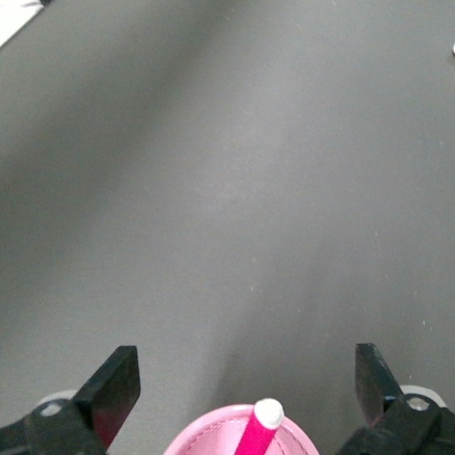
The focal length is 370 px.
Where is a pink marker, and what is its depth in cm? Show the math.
Pixel: (260, 432)
Endpoints: (248, 424), (274, 435)
Apparent size = sqrt((274 - 248)^2 + (435 - 424)^2) = 28 px
Physical size: about 1.4 cm
Distance from the camera = focal length * physical size / apparent size = 370 * 1.4 / 28 = 18.5 cm
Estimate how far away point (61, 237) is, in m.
0.33
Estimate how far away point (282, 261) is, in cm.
34.2
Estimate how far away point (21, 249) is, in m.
0.32
